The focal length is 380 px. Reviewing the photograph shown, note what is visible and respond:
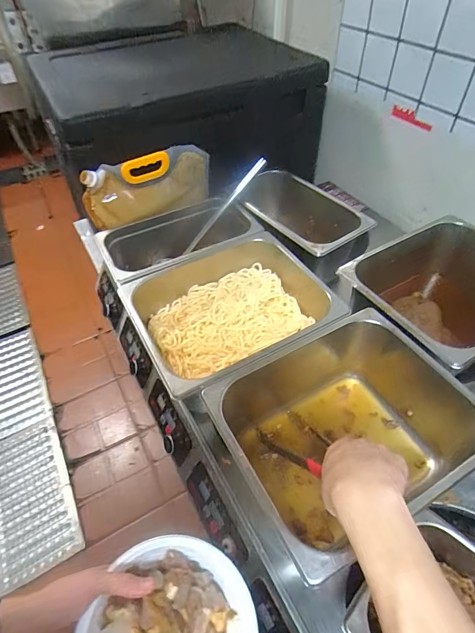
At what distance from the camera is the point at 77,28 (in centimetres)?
155.1

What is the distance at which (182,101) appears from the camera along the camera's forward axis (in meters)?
0.852

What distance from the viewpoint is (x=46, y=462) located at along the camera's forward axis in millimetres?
1552

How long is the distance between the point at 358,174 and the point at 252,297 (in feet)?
2.054

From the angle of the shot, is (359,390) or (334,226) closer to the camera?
(359,390)

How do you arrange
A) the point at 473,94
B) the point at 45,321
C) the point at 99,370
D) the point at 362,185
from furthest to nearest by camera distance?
the point at 45,321 > the point at 99,370 > the point at 362,185 > the point at 473,94

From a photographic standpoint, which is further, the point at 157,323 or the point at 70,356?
the point at 70,356

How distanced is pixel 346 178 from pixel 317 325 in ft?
2.426

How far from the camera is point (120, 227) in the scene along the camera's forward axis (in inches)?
31.87

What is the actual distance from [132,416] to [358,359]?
4.044 ft

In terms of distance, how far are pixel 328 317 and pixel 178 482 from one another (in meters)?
1.087

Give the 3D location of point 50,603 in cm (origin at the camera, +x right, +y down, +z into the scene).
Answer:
(-17.7, 27.2, 35.8)

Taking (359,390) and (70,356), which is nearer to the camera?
(359,390)

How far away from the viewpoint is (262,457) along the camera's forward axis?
60.7 centimetres

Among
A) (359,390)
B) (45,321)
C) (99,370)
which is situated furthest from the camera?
(45,321)

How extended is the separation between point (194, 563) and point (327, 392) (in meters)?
0.359

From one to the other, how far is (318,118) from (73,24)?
130.9cm

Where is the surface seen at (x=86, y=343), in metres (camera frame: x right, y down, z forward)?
(-0.789, 0.138, 1.952)

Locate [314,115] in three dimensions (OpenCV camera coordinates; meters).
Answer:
(0.217, -0.568, 1.054)

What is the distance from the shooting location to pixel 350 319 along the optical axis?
61.3 cm

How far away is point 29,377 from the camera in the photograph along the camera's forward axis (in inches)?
73.54

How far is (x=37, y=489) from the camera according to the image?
4.838 feet

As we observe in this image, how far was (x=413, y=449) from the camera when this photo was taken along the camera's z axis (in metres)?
0.612
